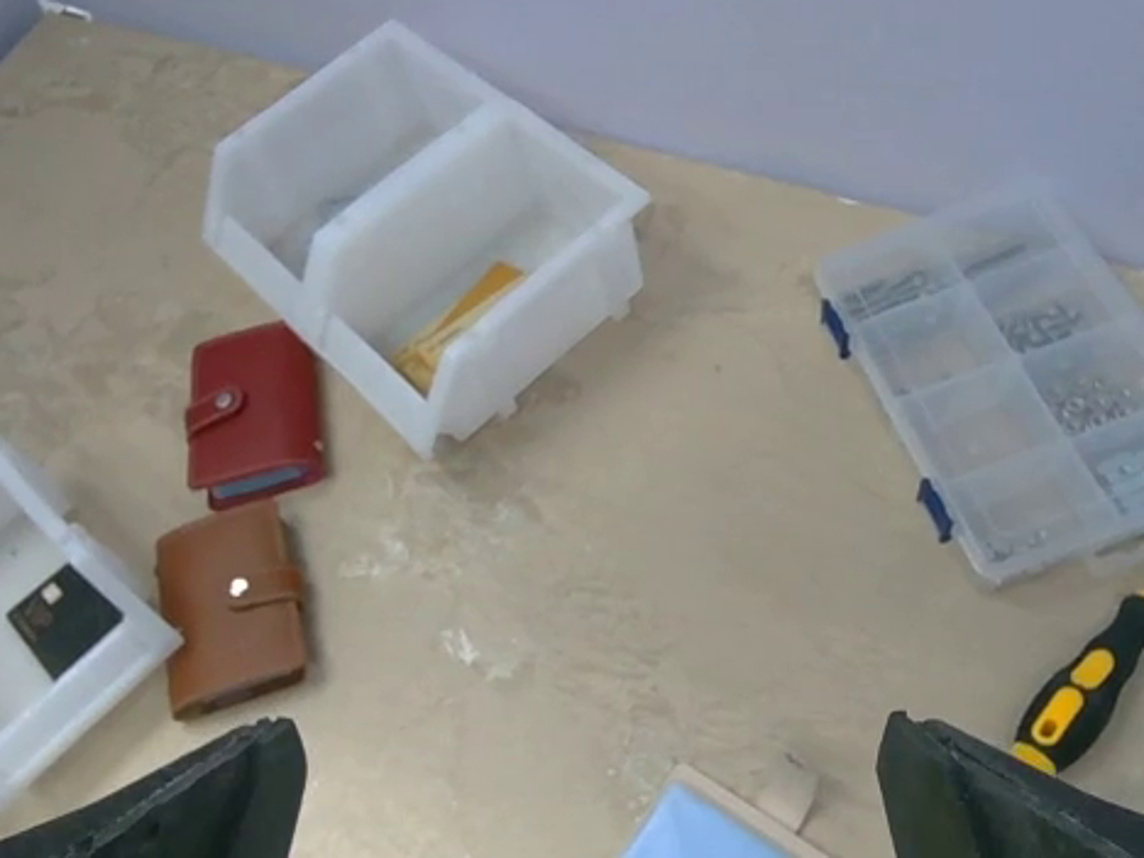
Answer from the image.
If each were laid down on its own shelf, which would need the shorter shelf, the white bin at [394, 184] or the brown leather card holder at [231, 583]?
Answer: the brown leather card holder
Is it a mistake to think the brown leather card holder at [231, 583] is larger in real life than the white bin at [394, 184]?
Answer: yes
